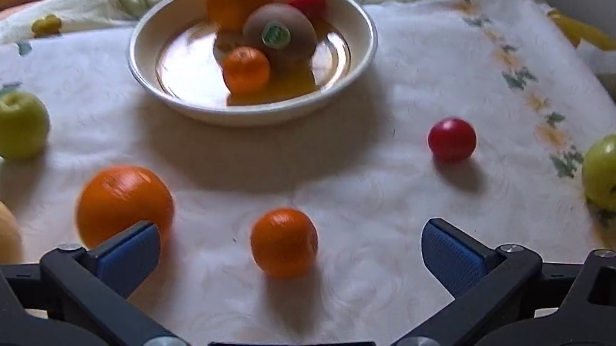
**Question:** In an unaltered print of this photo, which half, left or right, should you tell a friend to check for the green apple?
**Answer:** Left

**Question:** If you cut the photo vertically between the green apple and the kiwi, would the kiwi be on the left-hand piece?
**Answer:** No

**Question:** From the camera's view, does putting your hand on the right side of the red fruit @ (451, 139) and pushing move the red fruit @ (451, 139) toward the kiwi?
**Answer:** Yes

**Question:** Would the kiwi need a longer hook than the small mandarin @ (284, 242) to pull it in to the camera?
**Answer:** Yes

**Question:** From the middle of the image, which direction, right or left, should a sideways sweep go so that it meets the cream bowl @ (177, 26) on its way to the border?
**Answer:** Left

